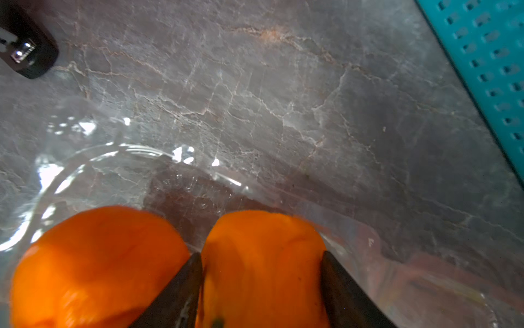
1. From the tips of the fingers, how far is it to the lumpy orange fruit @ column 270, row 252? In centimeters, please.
approx. 2.0 centimeters
